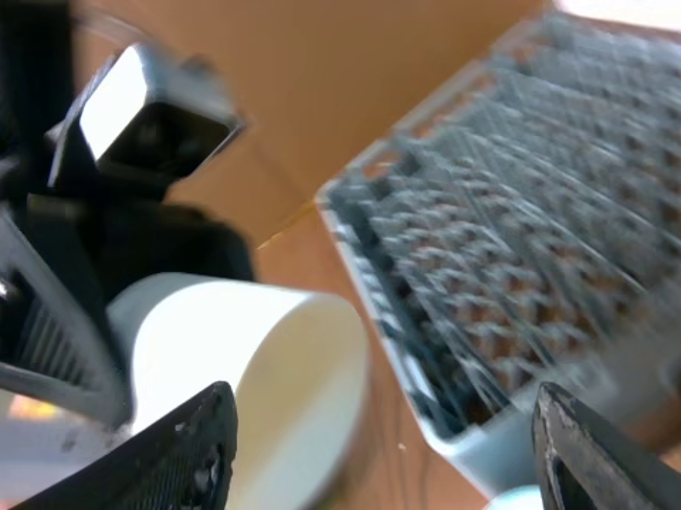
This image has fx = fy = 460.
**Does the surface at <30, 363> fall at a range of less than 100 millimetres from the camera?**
No.

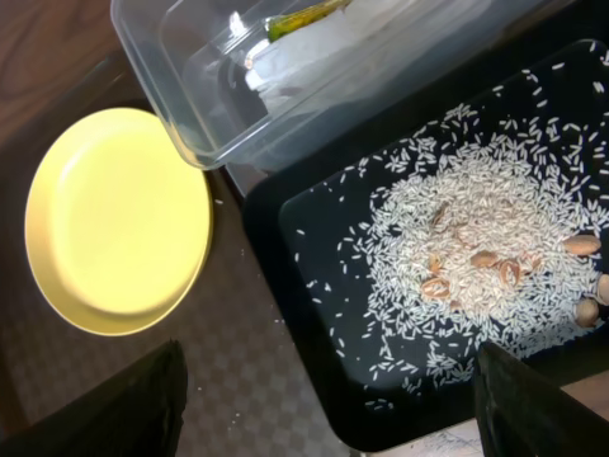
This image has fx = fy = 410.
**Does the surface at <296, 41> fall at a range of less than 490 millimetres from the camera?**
Yes.

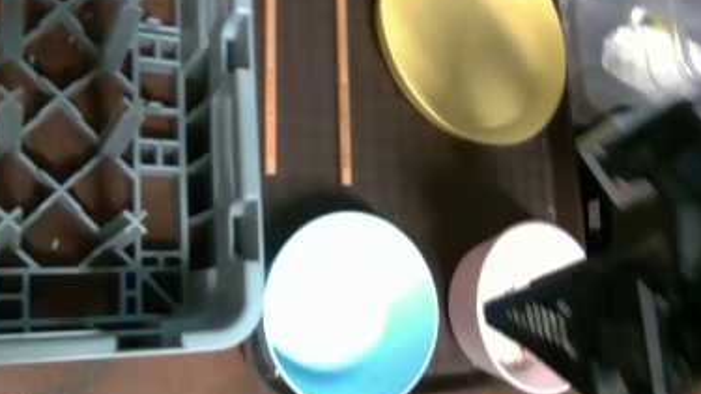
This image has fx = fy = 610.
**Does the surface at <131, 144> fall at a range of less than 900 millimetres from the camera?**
Yes.

